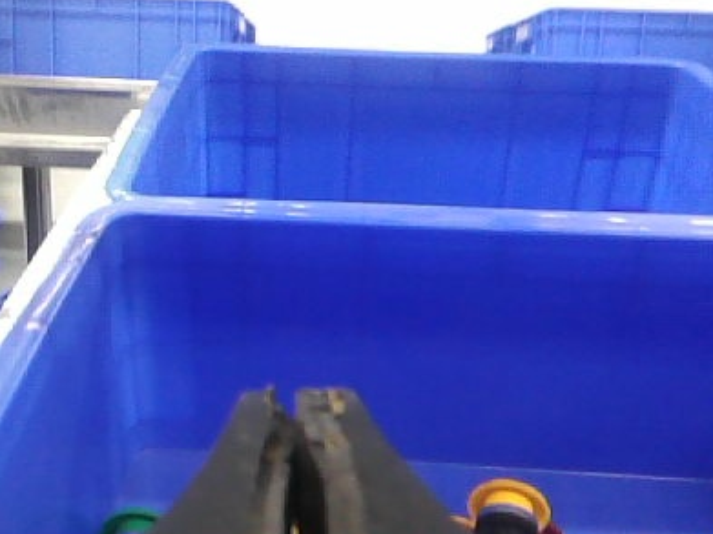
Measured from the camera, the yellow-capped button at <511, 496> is 43.7 centimetres away.
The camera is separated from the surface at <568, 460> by 52.7 centimetres.
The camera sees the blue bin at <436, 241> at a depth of 45.9 centimetres.
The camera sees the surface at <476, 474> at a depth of 52.5 centimetres.
